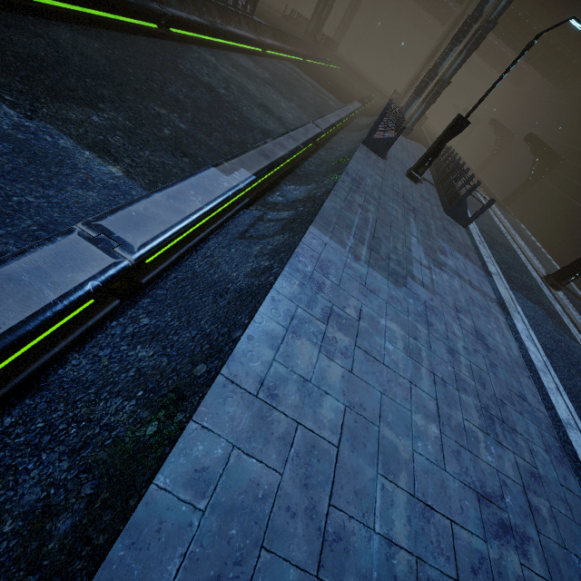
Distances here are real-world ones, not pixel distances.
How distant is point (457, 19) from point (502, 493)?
42653 mm

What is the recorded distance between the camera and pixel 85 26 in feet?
25.6

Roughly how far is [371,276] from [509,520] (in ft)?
10.7

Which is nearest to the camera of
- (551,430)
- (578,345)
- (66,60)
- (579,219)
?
(551,430)

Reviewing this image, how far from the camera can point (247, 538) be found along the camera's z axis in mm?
1772

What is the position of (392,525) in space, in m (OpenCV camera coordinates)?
(0.80, 1.85, 2.29)

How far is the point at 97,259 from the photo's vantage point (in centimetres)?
285

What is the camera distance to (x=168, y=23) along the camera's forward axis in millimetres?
10633

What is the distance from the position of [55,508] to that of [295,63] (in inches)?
1160

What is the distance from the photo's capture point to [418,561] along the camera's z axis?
7.27 ft

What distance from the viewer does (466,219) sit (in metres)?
10.7

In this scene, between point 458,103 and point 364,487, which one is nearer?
point 364,487

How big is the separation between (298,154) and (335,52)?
4943 cm

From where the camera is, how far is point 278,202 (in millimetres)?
6633

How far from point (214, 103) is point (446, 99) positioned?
2911 inches

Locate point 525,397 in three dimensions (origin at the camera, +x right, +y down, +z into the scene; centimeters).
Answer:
(388, 176, 480)

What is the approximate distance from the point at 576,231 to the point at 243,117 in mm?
22244

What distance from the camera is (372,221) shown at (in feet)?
20.8

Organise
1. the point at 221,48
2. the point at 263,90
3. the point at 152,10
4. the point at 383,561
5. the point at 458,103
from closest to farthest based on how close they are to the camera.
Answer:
the point at 383,561, the point at 152,10, the point at 263,90, the point at 221,48, the point at 458,103

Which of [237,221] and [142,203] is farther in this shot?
[237,221]

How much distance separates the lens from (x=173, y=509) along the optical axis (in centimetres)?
168

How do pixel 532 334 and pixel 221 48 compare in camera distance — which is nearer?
pixel 532 334

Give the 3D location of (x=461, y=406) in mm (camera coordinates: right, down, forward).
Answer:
(2207, 1493, 3746)
